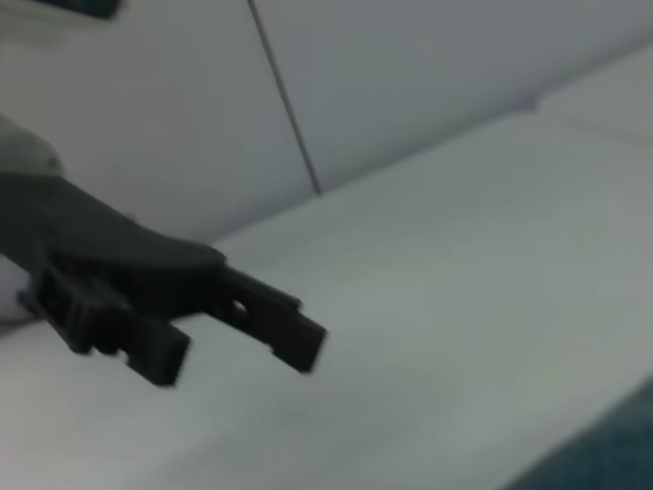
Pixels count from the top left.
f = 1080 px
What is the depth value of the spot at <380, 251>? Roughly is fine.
about 78cm

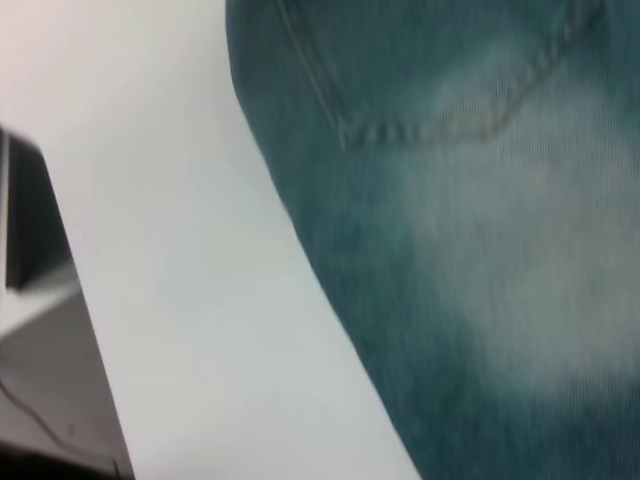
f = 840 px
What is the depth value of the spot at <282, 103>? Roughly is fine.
about 39cm

